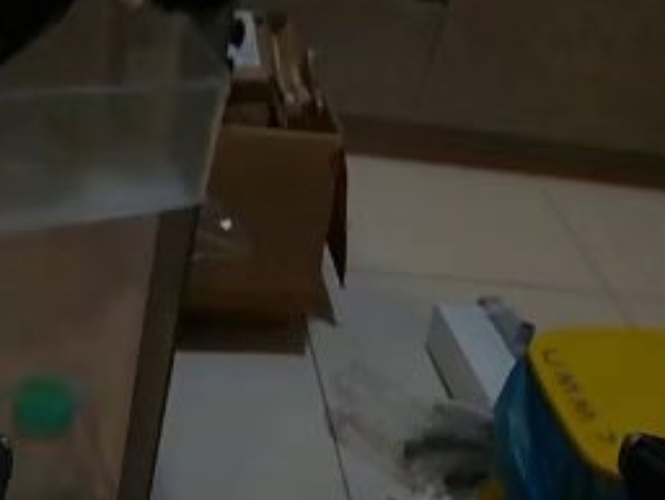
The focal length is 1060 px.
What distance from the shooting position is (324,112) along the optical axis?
142.8 centimetres

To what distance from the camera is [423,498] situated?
50.02 inches

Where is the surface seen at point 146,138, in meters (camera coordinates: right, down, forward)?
(-0.071, -0.042, 0.399)

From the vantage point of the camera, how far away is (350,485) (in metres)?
1.262

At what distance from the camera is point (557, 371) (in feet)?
3.580

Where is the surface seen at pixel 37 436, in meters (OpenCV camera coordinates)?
(-0.141, 0.088, 0.490)

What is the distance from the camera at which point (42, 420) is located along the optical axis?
0.491 m

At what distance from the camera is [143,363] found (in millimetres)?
544

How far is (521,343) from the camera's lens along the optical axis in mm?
1430

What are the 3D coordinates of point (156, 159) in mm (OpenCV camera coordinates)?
(-68, -35, 408)

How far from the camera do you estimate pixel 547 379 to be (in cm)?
108.0

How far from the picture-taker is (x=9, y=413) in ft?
1.732
